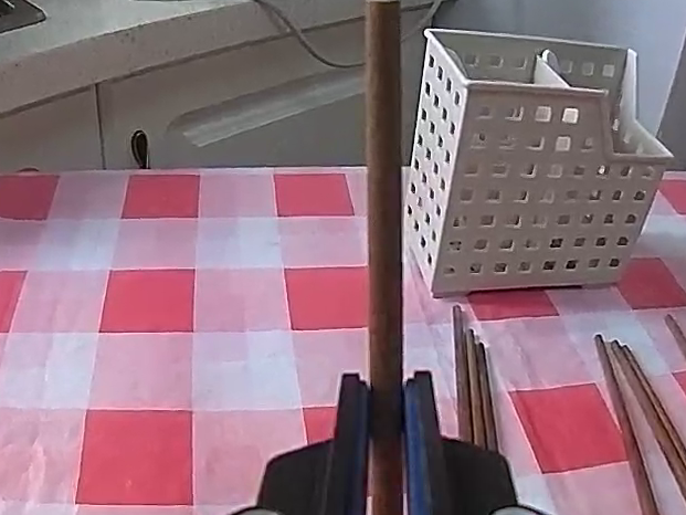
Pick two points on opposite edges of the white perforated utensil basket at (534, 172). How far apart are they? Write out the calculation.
Actual span ≈ 16.2 cm
Edges: (528, 286), (551, 39)
Apparent span = √((551 - 528)² + (286 - 39)²) = 248 px
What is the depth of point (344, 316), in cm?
40.6
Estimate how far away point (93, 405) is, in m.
0.32
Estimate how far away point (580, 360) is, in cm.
39.7
